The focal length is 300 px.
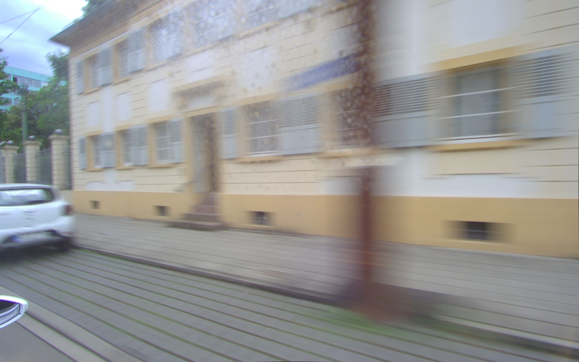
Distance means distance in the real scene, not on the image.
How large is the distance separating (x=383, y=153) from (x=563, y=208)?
390cm

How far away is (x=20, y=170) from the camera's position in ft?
64.8

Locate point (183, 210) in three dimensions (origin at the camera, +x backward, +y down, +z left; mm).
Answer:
(-9248, 706, 3314)

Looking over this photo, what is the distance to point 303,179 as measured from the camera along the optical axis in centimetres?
704

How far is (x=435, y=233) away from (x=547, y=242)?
5.34 feet

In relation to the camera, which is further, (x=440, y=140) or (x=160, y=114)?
(x=160, y=114)

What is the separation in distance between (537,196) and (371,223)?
3.81m

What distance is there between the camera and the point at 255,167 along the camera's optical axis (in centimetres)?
778

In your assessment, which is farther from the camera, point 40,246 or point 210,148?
point 210,148

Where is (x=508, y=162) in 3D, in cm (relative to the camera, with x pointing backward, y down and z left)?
(-507, -40, -374)

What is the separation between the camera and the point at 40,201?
7.33m

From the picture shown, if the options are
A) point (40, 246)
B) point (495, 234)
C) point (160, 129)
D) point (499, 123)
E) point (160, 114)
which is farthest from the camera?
point (160, 129)

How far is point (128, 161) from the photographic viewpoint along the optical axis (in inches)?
472

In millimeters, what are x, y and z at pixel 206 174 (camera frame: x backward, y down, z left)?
(-9774, -376, 2763)

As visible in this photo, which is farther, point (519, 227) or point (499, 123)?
point (499, 123)

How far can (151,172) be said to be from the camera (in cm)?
1018

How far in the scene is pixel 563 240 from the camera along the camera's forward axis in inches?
185

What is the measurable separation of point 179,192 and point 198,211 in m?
0.99

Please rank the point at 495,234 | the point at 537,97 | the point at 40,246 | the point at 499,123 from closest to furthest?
1. the point at 537,97
2. the point at 495,234
3. the point at 499,123
4. the point at 40,246

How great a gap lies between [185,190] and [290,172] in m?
3.87

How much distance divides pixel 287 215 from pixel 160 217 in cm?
503

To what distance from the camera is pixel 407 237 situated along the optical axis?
5.91 metres

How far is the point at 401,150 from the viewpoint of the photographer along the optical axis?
236 inches
